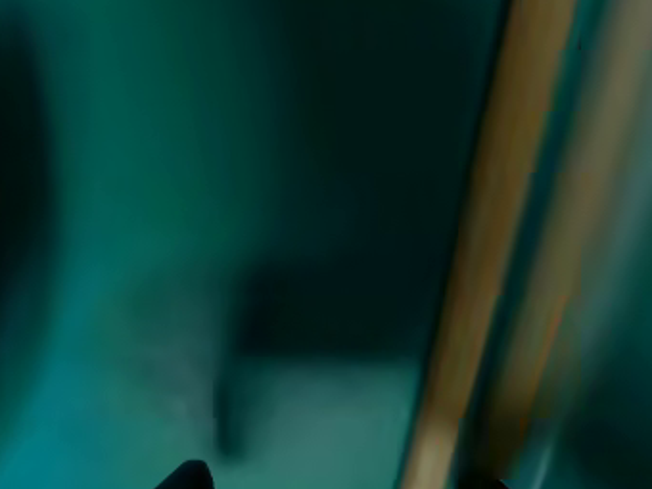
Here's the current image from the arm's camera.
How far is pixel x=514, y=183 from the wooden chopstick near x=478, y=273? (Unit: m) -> 0.013
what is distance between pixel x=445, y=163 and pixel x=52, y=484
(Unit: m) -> 0.086
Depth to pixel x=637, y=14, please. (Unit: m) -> 0.071
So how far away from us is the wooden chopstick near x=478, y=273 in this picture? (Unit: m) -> 0.083
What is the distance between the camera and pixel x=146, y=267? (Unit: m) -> 0.090
